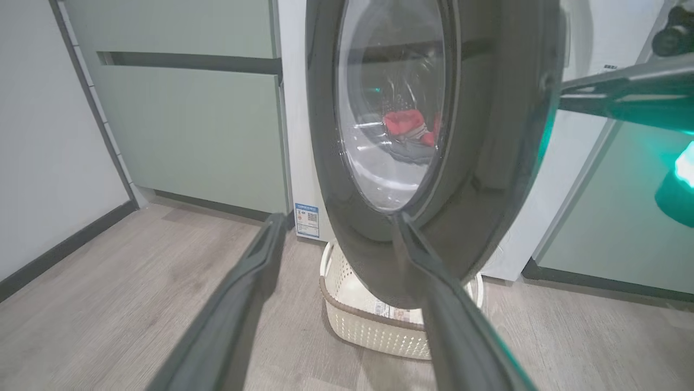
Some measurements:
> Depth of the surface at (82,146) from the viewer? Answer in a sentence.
In camera coordinates, the surface at (82,146) has a depth of 0.756 meters.
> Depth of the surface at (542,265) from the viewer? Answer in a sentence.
In camera coordinates, the surface at (542,265) has a depth of 0.672 meters.
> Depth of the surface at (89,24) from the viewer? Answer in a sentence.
In camera coordinates, the surface at (89,24) has a depth of 0.624 meters.
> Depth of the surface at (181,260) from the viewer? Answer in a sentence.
In camera coordinates, the surface at (181,260) has a depth of 0.776 meters.
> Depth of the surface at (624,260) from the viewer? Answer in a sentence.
In camera coordinates, the surface at (624,260) has a depth of 0.608 meters.
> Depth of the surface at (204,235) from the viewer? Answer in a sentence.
In camera coordinates, the surface at (204,235) has a depth of 0.869 meters.
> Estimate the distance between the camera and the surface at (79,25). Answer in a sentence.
The range from the camera to the surface at (79,25) is 0.633 meters.
